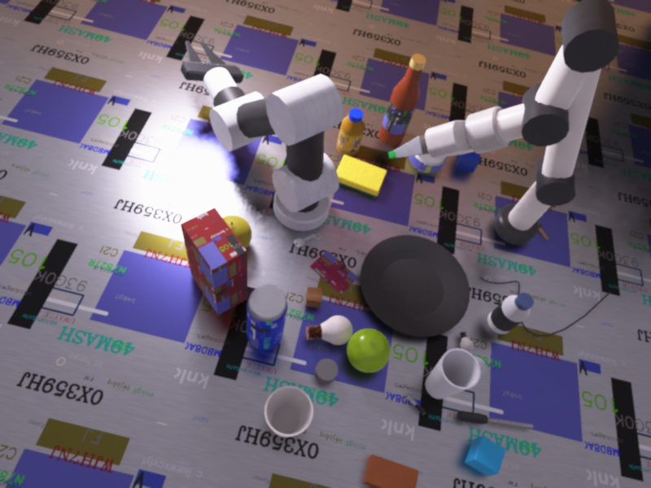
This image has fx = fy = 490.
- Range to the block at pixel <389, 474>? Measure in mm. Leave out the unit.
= 784
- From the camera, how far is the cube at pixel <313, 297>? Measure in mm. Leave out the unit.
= 918
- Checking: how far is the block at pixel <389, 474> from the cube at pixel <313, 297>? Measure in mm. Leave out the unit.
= 326
